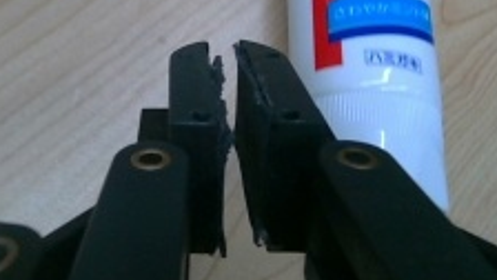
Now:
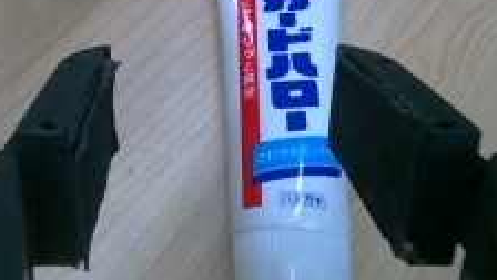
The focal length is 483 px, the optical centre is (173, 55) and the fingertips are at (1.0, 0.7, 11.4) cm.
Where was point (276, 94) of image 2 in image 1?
out of view
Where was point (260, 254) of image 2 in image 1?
[343, 119]
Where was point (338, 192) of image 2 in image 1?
[431, 56]
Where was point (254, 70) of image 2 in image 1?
out of view
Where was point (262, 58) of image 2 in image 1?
out of view
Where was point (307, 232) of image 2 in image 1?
[399, 95]
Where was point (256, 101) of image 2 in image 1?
out of view
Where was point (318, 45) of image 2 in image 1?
out of view
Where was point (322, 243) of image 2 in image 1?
[415, 108]
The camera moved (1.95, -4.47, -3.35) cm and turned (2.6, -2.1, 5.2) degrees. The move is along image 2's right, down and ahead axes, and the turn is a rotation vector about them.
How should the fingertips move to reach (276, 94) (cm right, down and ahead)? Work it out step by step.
Same point in image 1: out of view, so can't triangulate
Depth by eye ~ 17.6 cm
Right of the camera = (x - centre x) * depth / focal length = (276 - 173) * 17.6 / 483 = 3.8 cm
Down from the camera = (y - centre y) * depth / focal length = (94 - 55) * 17.6 / 483 = 1.4 cm
From the fingertips = (right, down, depth) - fingertips = (3.8, 1.4, 17.6) - (1.0, 0.7, 11.4) = (2.8, 0.7, 6.2) cm
Between the fingers? no
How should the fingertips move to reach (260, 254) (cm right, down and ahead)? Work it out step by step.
Same point in image 1: (343, 119)
Lens distortion: small
Without the rotation = (343, 119) rotated by (-2.6, 2.1, -5.2) degrees = (371, 126)
Parallax in y = 126 - 254 = -128 px
Pixels from centre = 126 - 55 = 71 px
Depth = (focal length * move down - pixels from centre * move ahead) / parallax = (483 * (-4.47) - 71 * (-3.35)) / (-128) = (-2159.01 - (-237.85)) / (-128) = -1921.16 / (-128) = 15.0 cm
Right of the camera = (x - centre x) * depth / focal length = (260 - 173) * 15.0 / 483 = 2.7 cm
Down from the camera = (y - centre y) * depth / focal length = (254 - 55) * 15.0 / 483 = 6.2 cm
From the fingertips = (right, down, depth) - fingertips = (2.7, 6.2, 15.0) - (1.0, 0.7, 11.4) = (1.7, 5.5, 3.6) cm
Between the fingers? no
